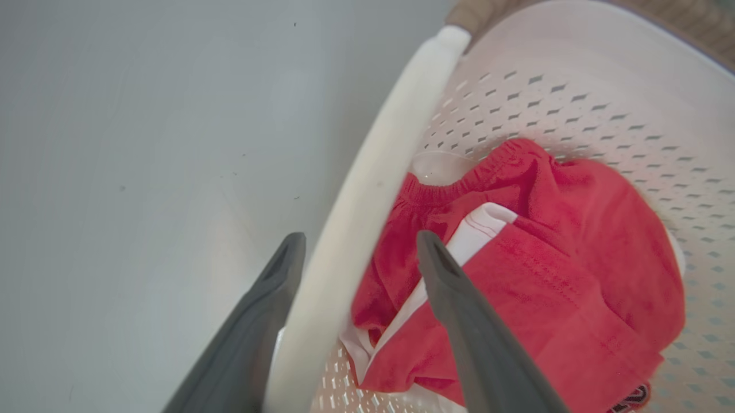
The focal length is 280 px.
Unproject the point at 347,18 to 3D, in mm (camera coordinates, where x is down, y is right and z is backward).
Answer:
(-145, -14, -220)

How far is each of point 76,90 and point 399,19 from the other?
0.834 ft

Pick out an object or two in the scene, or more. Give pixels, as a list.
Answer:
- white loop handle [367,189]
- clothes [545,240]

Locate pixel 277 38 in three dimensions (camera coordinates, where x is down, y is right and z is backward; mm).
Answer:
(-125, -68, -214)

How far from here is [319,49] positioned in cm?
21.7

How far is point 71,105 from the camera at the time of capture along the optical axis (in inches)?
7.76

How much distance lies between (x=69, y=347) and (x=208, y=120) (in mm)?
190

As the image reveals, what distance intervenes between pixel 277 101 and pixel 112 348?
0.212m

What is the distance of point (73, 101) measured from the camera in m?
0.197

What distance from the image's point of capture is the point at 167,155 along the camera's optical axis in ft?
0.660

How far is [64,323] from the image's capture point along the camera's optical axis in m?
0.186

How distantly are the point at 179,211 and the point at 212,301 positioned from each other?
0.068 m

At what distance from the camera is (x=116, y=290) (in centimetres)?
19.1

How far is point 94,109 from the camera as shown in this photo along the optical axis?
7.81 inches

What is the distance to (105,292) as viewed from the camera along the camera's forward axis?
190 mm
